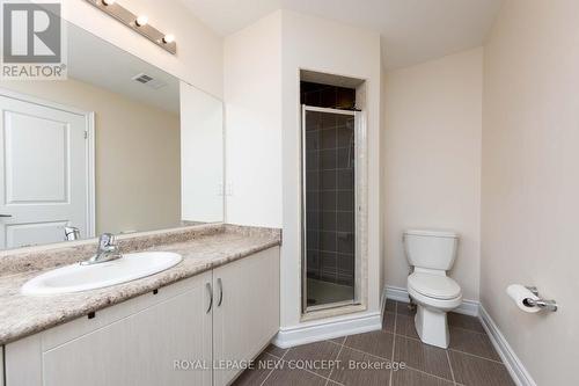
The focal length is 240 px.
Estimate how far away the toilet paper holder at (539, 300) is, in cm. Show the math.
Edges: (523, 299), (558, 306)
Actual span ≈ 16.3 cm
Span in pixels = √((558 − 523)² + (306 − 299)²) = 36 px
Distance from the camera = focal length × actual span ÷ span in pixels = 240 × 16.3 ÷ 36 = 108.7 cm
